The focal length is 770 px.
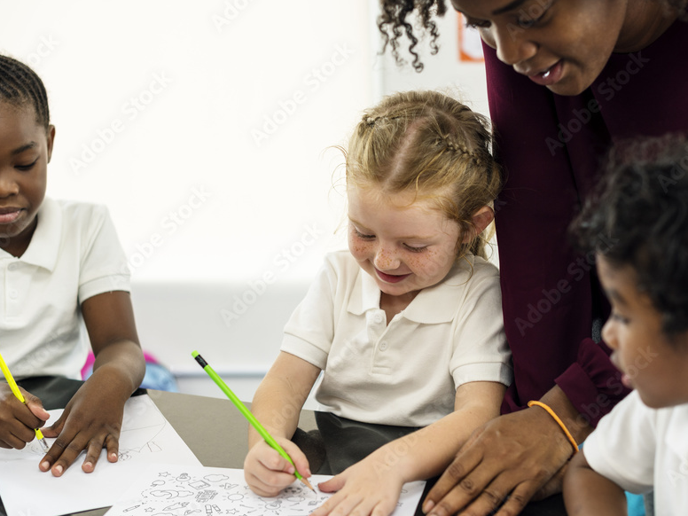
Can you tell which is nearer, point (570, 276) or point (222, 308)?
point (570, 276)

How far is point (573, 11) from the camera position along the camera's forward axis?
2.76 feet

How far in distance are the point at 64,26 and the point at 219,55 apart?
0.53 metres

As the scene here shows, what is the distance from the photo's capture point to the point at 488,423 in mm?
1007

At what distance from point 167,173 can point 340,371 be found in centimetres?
161

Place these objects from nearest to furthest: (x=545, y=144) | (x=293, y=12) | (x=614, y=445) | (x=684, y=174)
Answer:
(x=684, y=174) → (x=614, y=445) → (x=545, y=144) → (x=293, y=12)

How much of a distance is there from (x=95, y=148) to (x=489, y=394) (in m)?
1.94

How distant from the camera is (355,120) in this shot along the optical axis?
2.49m

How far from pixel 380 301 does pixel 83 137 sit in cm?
175

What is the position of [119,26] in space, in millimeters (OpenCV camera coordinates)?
(-758, -781, 2619)

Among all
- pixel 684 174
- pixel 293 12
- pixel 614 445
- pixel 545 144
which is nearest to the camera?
pixel 684 174

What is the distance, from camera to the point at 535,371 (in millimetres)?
1112

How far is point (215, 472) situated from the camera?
40.4 inches

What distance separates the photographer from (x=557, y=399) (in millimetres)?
1023

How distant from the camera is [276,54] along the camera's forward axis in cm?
261

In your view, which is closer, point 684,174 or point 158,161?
point 684,174

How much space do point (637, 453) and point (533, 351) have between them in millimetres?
310

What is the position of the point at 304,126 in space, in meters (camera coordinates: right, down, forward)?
(-0.14, -0.45, 2.65)

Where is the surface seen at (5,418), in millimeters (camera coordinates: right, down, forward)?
(-473, 225, 1077)

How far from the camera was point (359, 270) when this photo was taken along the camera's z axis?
132 centimetres

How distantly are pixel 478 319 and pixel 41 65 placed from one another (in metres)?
2.04

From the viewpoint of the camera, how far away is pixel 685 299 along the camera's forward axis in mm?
646

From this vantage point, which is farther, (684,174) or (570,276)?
(570,276)
